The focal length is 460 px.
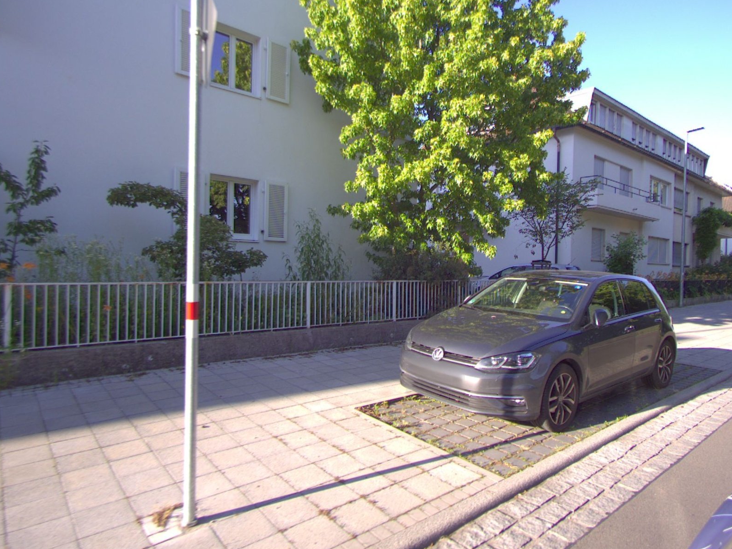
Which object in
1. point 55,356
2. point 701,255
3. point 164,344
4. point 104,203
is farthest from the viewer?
point 701,255

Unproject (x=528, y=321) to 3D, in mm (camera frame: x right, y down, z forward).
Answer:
(1626, 453, 4574)

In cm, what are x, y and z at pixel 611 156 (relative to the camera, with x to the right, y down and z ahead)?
(1115, -514, 2060)

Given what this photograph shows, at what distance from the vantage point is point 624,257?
17.9 m

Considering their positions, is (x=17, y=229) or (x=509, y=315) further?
(x=17, y=229)

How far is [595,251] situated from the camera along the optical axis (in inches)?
793

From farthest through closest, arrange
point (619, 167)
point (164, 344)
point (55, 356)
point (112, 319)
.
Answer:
point (619, 167) > point (112, 319) > point (164, 344) > point (55, 356)

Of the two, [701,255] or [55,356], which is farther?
[701,255]

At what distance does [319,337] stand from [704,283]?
21.8m

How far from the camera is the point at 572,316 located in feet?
15.2

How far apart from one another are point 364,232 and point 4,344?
625 centimetres

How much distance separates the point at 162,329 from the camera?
6.13 metres

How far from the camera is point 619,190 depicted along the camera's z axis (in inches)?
840

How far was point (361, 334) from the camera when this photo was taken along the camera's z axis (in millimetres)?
8067

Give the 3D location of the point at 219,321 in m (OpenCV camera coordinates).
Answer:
(-2.11, 0.65, 6.68)

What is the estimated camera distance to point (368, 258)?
11549mm

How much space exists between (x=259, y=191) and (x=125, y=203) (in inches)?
114

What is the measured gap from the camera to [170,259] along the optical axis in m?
6.88

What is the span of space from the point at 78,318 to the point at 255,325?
2.29 meters

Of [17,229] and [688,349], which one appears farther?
[688,349]

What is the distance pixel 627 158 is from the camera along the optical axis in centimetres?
2162

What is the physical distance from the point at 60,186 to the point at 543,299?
7.68 metres

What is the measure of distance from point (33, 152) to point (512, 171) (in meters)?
7.87
